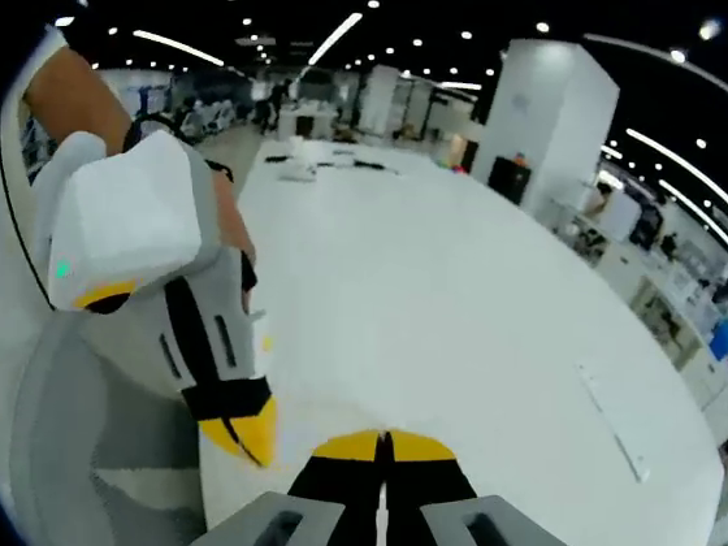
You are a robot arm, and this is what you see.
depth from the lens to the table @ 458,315 411 millimeters
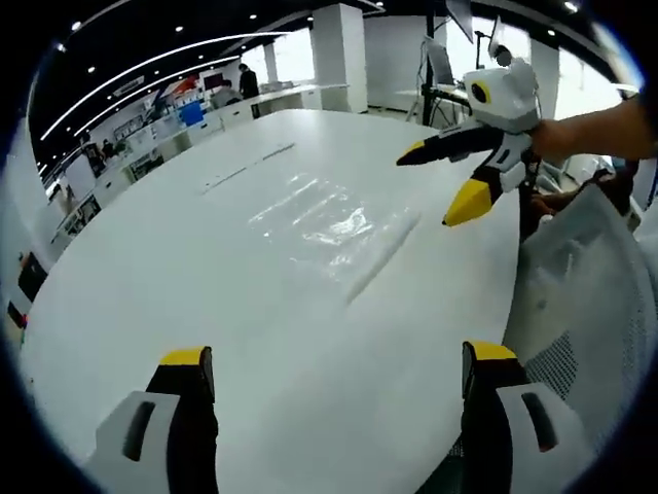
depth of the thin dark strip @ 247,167 488 millimeters
